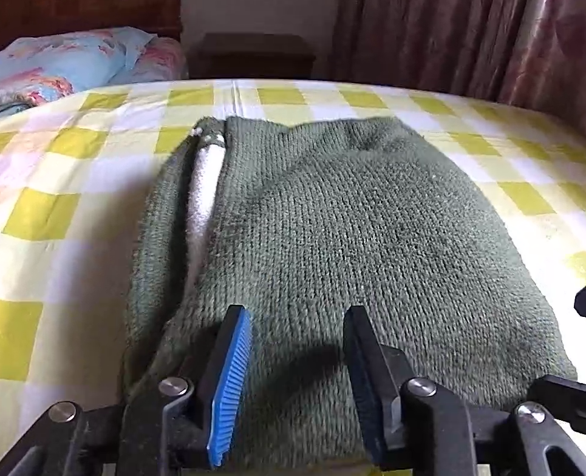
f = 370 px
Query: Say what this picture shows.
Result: A folded piece of dark grey-green fabric lies on a yellow and white patterned surface, with black gripper fingers in front of it.
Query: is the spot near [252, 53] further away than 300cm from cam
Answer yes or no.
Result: no
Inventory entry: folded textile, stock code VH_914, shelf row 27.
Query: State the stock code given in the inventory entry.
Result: The stock code is VH_914.
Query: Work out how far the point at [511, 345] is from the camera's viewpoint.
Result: roughly 13cm
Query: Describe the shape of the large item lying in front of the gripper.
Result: It is a roughly rectangular folded bundle with rounded corners.
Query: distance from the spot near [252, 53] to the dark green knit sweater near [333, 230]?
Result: roughly 141cm
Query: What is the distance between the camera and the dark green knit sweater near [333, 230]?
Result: roughly 17cm
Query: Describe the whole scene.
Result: A thick, folded grey-green piece of fabric rests on a surface with a yellow and white pattern. Black gripper parts, one with a blue strip, reach in from the bottom and right edges. Dark brown wooden furniture and a colourful patterned fabric are visible in the background.
